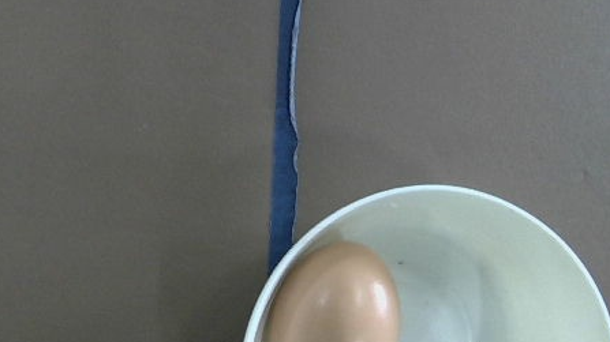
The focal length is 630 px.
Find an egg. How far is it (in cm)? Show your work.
Position in the image: (332, 333)
Edges: (266, 331), (399, 331)
Size in pixels = 399 - 266 = 133 px
Real size ≈ 4.4 cm
Distance = focal length × real size / size in pixels = 630 × 4.4 / 133 = 20.8 cm
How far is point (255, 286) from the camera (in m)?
0.241
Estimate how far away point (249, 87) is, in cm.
24.8
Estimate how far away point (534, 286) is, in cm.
22.2
